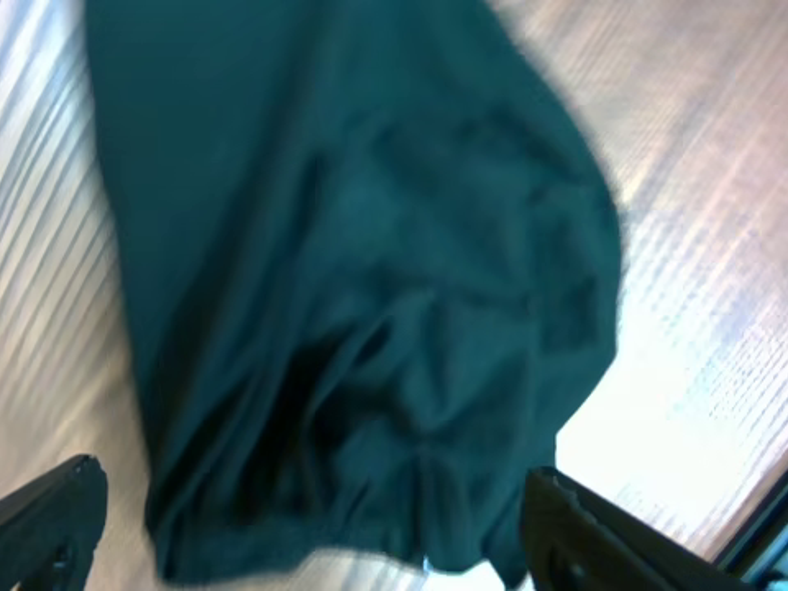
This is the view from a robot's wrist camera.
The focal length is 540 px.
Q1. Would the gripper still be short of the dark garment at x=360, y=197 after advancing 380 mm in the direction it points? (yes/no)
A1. no

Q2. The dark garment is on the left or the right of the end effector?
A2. right

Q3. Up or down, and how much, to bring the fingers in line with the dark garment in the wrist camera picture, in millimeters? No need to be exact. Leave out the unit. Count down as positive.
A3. -2

